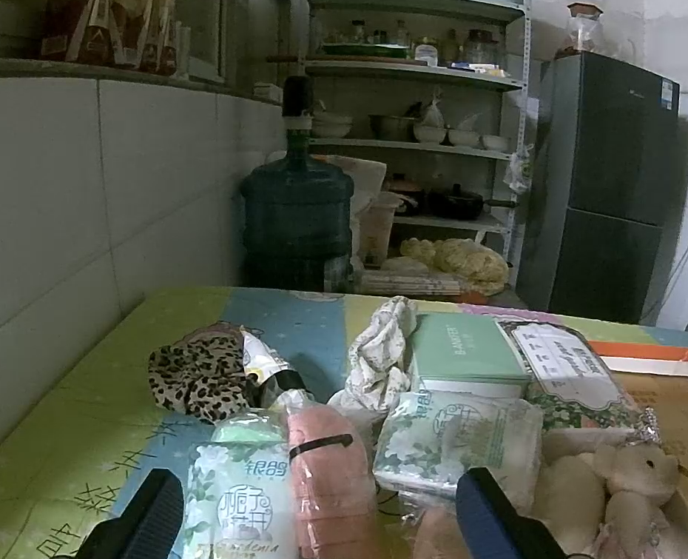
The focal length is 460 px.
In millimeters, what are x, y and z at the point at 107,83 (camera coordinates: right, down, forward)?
(-248, -223, 411)

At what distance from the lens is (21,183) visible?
0.292m

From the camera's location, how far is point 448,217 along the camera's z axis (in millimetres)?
2079

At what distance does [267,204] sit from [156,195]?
45.9cm

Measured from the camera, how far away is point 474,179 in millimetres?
2209

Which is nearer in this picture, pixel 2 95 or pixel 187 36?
pixel 2 95

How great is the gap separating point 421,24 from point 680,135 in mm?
1392

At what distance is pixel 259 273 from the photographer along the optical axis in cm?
109.2

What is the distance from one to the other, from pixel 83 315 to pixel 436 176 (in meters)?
2.027

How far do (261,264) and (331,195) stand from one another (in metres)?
0.234

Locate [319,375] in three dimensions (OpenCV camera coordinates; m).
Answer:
(-0.019, 0.076, 0.356)

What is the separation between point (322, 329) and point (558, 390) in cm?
24.7

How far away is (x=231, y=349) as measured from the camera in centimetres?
33.8

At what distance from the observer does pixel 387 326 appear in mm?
251

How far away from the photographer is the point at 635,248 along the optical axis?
1.882 m

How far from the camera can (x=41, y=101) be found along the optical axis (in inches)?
11.97

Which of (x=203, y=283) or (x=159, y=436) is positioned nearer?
(x=159, y=436)

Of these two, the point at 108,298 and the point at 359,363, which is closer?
the point at 359,363

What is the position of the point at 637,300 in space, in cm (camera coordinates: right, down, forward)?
(151.2, 5.0, 198.9)

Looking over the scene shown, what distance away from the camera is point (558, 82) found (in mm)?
1839

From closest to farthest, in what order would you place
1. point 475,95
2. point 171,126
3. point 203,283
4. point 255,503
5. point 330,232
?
point 255,503 → point 171,126 → point 203,283 → point 330,232 → point 475,95

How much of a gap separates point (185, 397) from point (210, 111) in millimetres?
655

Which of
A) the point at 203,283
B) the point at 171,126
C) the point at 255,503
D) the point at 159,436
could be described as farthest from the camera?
the point at 203,283
